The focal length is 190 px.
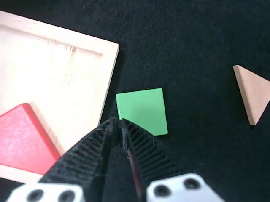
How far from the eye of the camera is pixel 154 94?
0.486 ft

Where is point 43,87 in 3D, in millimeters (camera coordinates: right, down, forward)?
(-71, -8, 153)

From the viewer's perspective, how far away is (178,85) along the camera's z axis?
0.158m

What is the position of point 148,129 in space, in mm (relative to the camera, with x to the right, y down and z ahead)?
(12, 24, 148)

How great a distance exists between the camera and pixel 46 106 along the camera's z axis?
0.153 metres

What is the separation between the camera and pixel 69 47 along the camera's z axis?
5.98 inches

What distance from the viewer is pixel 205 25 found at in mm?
157

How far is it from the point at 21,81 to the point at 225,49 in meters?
0.166

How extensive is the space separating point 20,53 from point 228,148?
18.6 cm

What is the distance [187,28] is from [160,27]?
0.073 feet

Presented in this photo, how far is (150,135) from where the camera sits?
0.112 m

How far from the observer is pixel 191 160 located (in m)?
0.159

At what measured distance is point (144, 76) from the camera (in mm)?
156

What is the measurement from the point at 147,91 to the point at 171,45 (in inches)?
1.72
